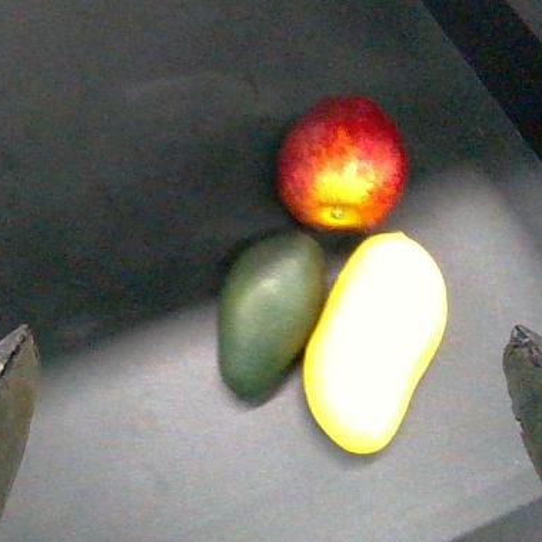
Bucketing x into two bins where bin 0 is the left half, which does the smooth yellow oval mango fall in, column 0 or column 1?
column 1
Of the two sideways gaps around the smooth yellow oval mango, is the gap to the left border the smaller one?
no
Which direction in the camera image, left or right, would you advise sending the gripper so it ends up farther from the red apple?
left
